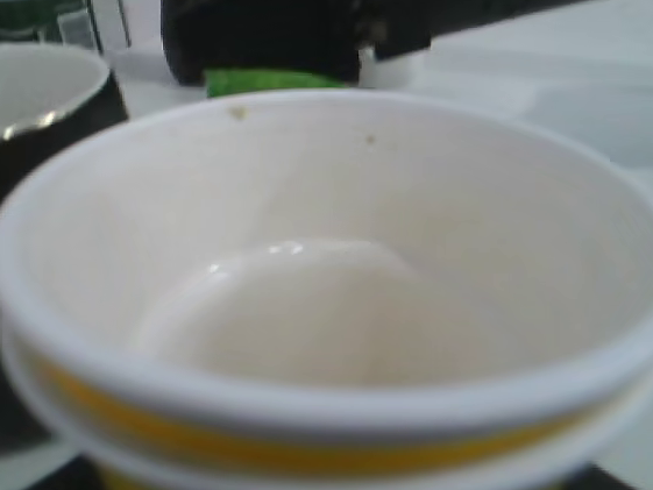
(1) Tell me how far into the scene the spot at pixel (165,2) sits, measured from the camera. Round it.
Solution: I'd estimate 15 inches.
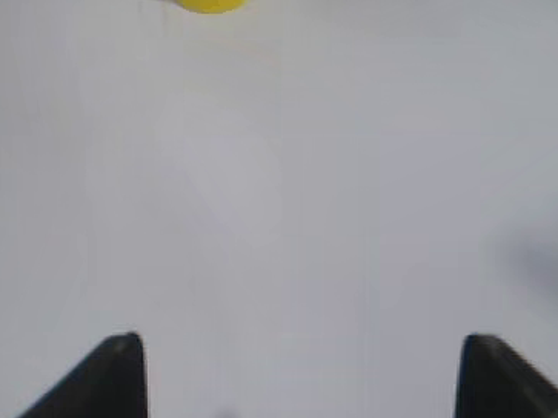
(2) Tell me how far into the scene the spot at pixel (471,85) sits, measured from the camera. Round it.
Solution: I'd estimate 14 inches.
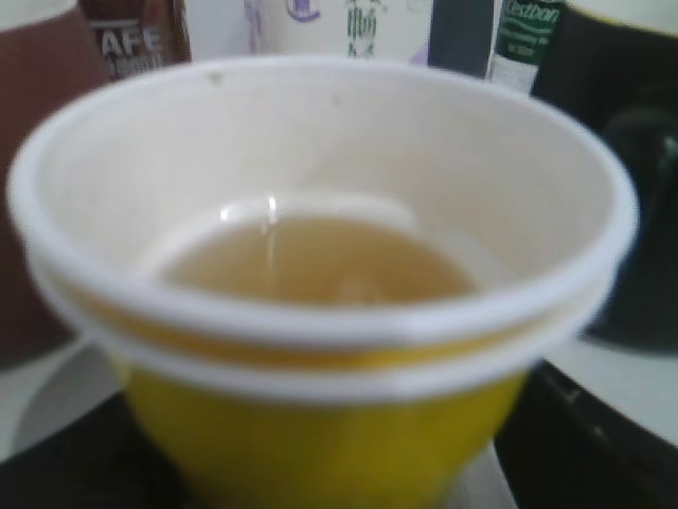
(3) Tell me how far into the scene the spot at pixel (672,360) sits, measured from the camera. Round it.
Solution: I'd estimate 6 inches.
